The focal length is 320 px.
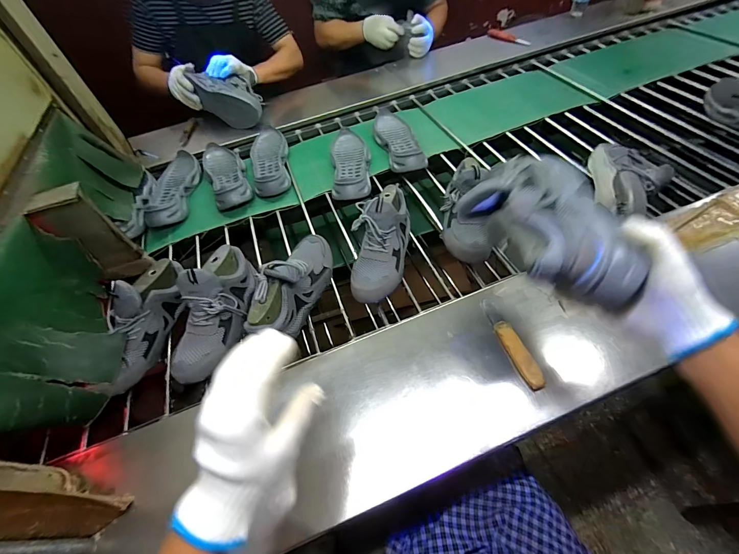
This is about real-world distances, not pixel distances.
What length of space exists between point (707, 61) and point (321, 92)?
4.515ft

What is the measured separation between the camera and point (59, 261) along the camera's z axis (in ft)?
2.029

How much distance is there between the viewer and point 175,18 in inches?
42.13

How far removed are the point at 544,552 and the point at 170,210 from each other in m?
1.021

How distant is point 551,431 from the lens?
1.080 meters

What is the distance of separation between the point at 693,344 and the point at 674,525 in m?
0.986

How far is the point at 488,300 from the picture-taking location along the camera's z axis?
0.583 m

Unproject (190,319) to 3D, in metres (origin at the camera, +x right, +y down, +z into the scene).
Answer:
(-0.322, 0.076, 0.584)

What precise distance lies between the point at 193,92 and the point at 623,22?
1.617 meters

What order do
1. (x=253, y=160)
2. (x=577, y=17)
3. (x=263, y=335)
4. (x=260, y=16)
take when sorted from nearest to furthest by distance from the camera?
(x=263, y=335)
(x=253, y=160)
(x=260, y=16)
(x=577, y=17)

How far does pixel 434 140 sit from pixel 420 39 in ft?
1.661

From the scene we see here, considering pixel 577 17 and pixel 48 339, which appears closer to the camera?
pixel 48 339

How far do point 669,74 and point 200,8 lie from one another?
154.9 cm

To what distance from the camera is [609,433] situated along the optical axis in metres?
1.060

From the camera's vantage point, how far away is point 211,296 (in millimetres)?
583

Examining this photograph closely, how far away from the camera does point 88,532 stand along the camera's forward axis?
41.9 cm

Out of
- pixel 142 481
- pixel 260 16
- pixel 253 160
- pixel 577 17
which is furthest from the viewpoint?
pixel 577 17

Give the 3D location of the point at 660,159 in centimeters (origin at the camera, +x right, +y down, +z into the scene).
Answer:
(76.5, -31.0, 85.5)

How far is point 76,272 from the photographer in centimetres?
65.4

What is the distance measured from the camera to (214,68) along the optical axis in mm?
1032

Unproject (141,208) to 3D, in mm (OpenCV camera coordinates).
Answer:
(-600, -180, 856)

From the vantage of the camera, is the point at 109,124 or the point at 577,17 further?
the point at 577,17
